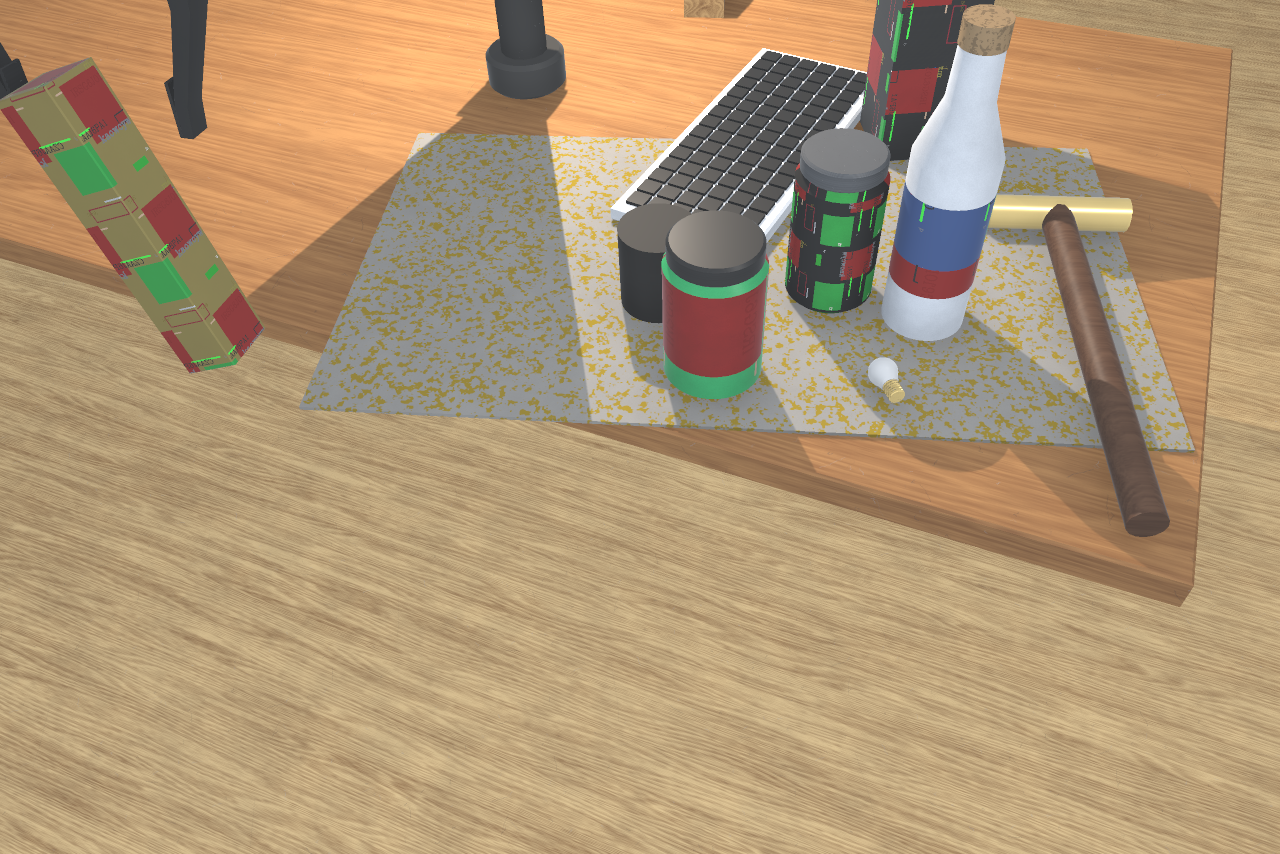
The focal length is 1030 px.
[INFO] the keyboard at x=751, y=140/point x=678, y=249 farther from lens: The keyboard at x=751, y=140
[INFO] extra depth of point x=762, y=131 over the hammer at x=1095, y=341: 21 centimetres
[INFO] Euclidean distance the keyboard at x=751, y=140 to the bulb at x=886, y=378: 31 centimetres
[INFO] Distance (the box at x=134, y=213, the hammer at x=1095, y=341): 62 centimetres
